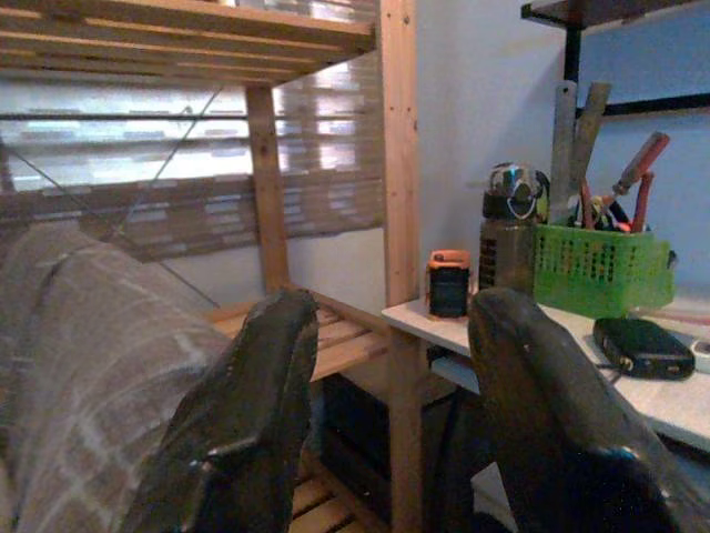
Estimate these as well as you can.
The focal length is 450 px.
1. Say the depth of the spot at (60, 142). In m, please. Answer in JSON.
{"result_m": 0.72}
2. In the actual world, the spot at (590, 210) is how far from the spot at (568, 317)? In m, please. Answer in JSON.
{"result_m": 0.15}
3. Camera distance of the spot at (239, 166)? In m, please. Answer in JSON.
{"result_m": 0.87}
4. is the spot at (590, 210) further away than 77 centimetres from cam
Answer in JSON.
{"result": false}
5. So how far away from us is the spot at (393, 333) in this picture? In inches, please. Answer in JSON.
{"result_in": 26}
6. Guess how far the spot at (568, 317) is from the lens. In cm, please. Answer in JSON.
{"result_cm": 61}
